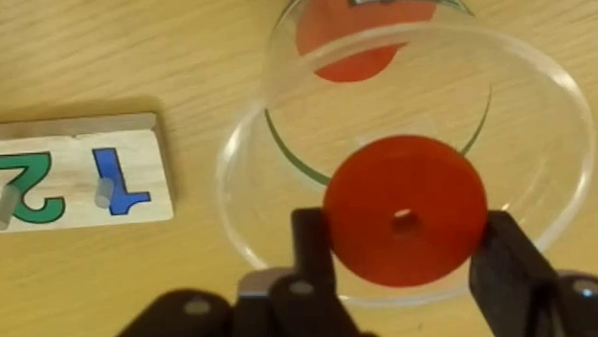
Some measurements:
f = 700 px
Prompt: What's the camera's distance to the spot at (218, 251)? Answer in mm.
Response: 354 mm

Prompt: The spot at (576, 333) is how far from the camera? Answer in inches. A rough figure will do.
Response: 4 in

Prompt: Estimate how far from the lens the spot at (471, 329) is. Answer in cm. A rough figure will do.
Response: 41 cm

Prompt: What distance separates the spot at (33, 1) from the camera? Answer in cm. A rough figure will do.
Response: 26 cm

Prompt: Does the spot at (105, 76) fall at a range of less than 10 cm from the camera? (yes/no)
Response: no

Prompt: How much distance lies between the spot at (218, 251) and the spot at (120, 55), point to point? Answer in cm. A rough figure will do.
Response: 12 cm

